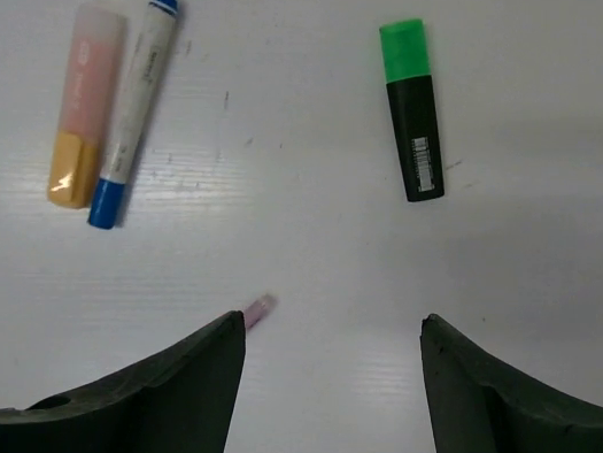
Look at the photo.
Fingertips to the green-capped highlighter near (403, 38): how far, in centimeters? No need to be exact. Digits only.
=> 19
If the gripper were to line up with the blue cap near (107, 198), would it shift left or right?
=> left
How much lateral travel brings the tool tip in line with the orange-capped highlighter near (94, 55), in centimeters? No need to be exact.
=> 15 to the left
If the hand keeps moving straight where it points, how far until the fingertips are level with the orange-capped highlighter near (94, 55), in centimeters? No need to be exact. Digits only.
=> 19
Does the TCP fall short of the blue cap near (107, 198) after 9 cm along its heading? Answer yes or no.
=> Yes
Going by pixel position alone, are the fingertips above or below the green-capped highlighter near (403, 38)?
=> Below
